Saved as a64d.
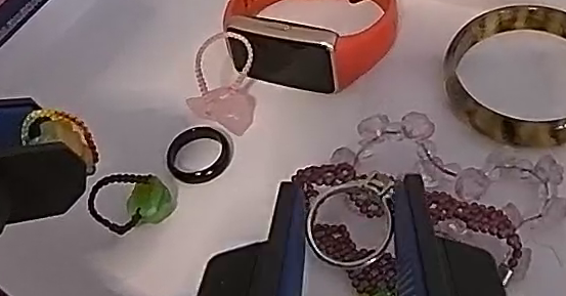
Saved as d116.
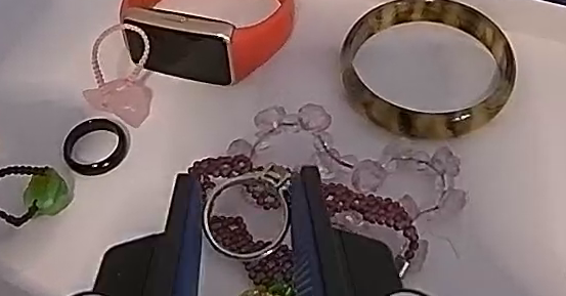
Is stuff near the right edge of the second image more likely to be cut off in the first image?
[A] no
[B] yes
B
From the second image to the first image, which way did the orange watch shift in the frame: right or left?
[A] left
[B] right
B
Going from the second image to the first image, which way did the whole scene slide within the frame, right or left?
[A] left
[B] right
B
